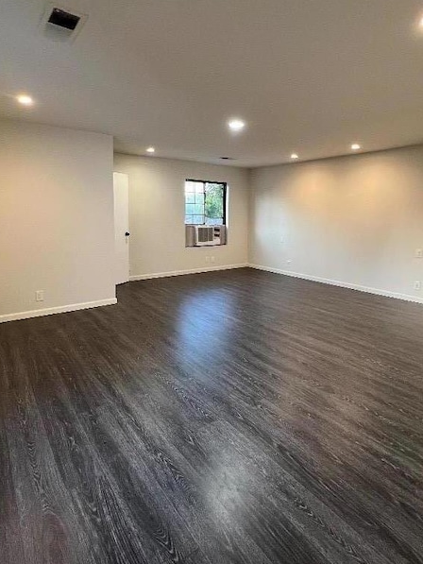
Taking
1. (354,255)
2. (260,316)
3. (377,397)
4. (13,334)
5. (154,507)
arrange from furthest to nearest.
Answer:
(354,255) → (260,316) → (13,334) → (377,397) → (154,507)

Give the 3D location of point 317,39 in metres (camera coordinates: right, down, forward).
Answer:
(0.65, -1.48, 1.84)

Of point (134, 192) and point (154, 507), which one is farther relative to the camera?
point (134, 192)

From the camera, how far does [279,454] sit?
6.91 feet

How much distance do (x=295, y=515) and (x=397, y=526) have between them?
45cm

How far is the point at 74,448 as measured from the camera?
84.9 inches

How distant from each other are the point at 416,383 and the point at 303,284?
3762 millimetres

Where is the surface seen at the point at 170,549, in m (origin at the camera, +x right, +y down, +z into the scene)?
(-0.17, 1.09, 1.56)

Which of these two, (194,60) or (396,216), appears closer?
(194,60)

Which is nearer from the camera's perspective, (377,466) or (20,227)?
(377,466)

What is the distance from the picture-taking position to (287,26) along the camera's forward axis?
1.72 metres

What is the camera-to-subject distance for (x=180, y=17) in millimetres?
1646

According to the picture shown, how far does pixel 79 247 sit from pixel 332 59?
392 cm

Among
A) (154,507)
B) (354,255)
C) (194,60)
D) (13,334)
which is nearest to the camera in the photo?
(154,507)

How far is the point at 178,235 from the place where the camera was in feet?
23.8

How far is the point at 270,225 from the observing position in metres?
7.73

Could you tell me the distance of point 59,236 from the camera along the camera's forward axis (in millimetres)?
4526

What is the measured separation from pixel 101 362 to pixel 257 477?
1.90 meters

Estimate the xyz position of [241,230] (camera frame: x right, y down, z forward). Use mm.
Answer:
(748, -1356, 8240)

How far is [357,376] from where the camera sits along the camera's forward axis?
10.1ft

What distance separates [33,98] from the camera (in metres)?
3.08

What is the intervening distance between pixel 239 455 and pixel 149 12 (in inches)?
99.8

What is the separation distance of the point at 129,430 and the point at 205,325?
6.86ft
